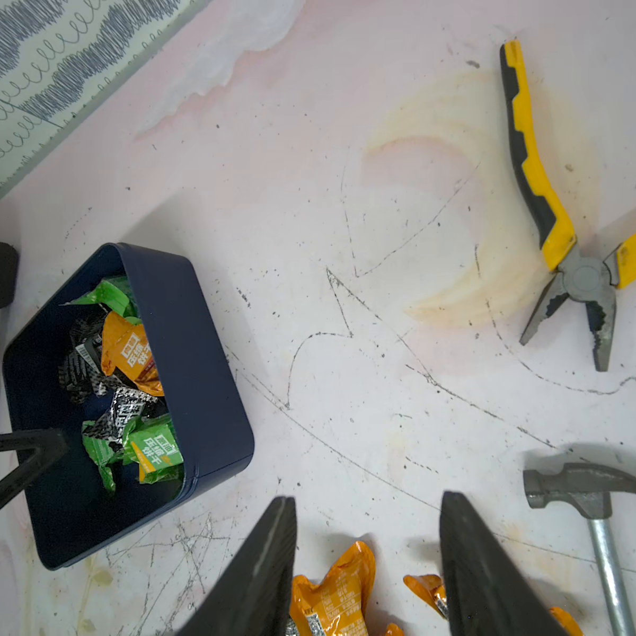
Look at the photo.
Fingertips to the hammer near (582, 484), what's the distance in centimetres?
13.8
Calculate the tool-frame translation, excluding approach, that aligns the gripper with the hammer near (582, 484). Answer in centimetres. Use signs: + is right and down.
10.8, 6.2
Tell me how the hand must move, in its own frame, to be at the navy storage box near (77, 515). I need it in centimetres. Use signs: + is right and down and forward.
-24.8, 19.6, 13.8
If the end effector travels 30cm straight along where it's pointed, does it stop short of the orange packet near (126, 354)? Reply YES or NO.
NO
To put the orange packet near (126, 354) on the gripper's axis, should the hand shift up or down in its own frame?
down
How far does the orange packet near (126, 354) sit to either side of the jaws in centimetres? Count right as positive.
-17.7
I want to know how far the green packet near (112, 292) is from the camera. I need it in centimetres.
27.1
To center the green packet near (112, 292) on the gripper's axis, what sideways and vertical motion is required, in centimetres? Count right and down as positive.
-19.3, 2.1
